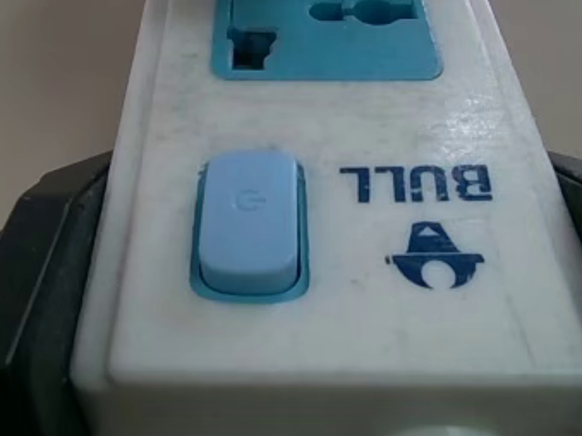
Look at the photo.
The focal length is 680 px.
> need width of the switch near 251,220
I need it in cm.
Approximately 1.2 cm
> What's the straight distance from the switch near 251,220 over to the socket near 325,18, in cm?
Approximately 4.7 cm
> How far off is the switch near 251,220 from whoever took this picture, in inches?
Approximately 2.9 in
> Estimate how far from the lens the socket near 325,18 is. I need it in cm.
Approximately 11.1 cm
